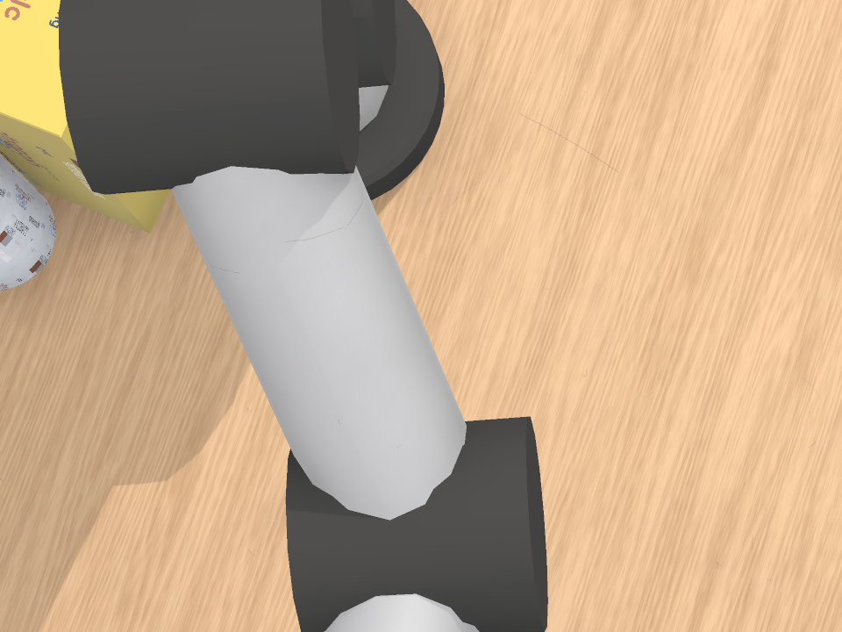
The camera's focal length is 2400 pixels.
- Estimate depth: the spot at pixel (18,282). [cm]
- Around 136.5 cm
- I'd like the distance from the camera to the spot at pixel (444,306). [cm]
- Around 134.0 cm
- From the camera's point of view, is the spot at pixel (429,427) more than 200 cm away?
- No
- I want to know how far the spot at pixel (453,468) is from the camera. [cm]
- Around 109.5 cm
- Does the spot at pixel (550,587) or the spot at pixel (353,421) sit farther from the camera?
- The spot at pixel (550,587)
